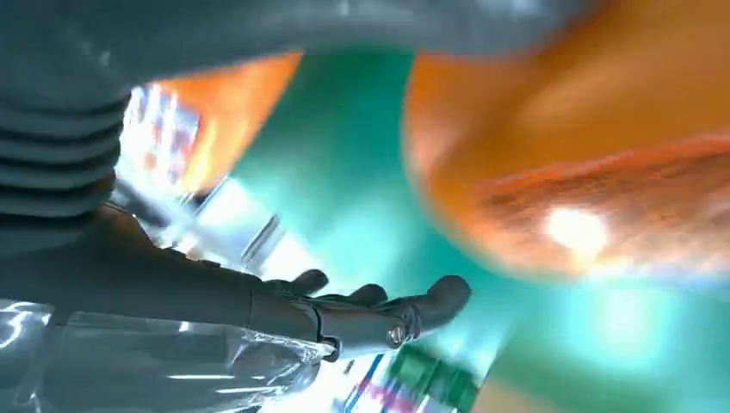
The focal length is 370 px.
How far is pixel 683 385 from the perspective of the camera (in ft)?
0.760

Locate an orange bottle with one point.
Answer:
[585, 172]
